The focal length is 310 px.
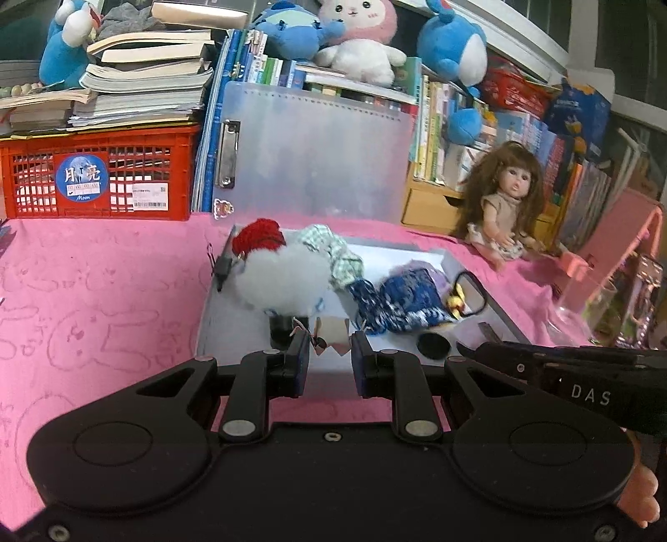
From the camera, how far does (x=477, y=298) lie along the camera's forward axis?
1.166 ft

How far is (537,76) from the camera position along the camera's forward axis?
0.68 metres

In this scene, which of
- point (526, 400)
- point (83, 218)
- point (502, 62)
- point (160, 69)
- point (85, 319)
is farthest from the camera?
point (502, 62)

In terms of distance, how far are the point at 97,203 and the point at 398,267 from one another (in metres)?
0.47

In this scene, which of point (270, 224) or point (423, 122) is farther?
point (423, 122)

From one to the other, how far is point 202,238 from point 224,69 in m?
0.25

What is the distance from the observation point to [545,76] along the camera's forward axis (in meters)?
0.68

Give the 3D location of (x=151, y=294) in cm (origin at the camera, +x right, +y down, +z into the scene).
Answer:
(-17.8, 3.2, 27.0)

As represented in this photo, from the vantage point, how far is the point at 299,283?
0.28 meters

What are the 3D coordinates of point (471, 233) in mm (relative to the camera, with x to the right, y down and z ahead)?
(262, -55, 545)

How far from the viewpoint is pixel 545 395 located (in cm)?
6.1

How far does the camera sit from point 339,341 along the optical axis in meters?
0.15

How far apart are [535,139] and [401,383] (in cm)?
80.6

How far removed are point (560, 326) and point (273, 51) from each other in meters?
0.61

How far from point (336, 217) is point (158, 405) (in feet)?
1.56

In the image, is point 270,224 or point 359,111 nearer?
point 270,224

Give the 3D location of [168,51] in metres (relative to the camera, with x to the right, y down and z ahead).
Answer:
(-0.223, -0.287, 0.305)

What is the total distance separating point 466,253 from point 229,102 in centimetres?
47.8

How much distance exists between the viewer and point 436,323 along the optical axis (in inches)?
10.99

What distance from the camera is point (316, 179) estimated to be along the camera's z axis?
0.49 metres

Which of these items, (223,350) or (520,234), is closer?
(223,350)

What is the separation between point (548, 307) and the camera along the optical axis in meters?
0.40

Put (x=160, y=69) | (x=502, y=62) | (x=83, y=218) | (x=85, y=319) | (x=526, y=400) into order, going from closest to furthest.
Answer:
(x=526, y=400) < (x=85, y=319) < (x=160, y=69) < (x=83, y=218) < (x=502, y=62)
